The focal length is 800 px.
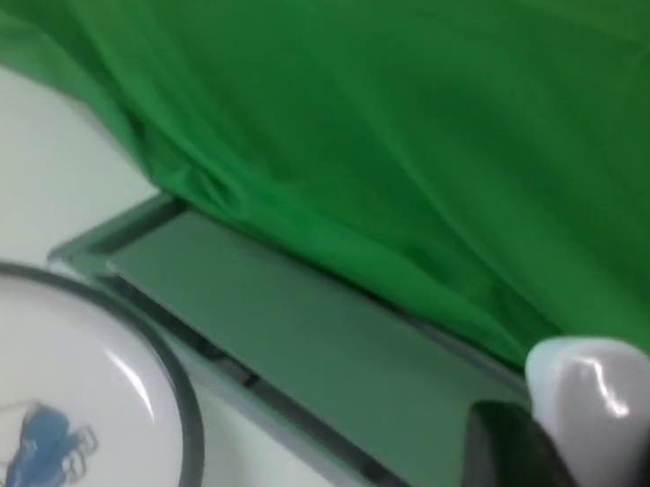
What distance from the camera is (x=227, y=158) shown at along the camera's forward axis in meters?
0.45

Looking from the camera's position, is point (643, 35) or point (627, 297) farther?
point (627, 297)

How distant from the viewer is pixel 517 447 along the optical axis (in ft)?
0.31

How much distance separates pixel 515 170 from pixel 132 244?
19.1cm

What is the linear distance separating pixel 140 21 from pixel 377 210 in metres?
0.18

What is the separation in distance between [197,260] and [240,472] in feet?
0.40

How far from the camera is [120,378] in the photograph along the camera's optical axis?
12.95 inches

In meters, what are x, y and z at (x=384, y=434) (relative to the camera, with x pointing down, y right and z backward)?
(0.082, 0.025, -0.347)

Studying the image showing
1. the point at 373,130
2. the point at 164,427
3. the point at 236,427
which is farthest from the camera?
the point at 373,130

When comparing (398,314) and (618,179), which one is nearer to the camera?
(618,179)

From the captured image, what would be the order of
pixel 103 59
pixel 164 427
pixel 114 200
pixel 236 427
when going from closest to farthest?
1. pixel 164 427
2. pixel 236 427
3. pixel 114 200
4. pixel 103 59

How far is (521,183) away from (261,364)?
14.2 cm

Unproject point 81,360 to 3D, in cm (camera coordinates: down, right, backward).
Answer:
(4.9, -10.3, -33.5)

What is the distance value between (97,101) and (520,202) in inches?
10.24

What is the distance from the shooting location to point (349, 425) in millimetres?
346

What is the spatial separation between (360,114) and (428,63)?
45 millimetres

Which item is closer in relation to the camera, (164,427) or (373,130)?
(164,427)

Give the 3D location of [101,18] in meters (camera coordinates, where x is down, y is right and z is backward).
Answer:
(-0.134, -0.133, -0.477)

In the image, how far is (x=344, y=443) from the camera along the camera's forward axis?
340 millimetres

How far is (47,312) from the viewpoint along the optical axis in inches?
13.61

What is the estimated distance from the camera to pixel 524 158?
14.21 inches

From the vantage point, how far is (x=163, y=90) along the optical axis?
46.6 centimetres

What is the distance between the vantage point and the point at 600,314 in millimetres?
368
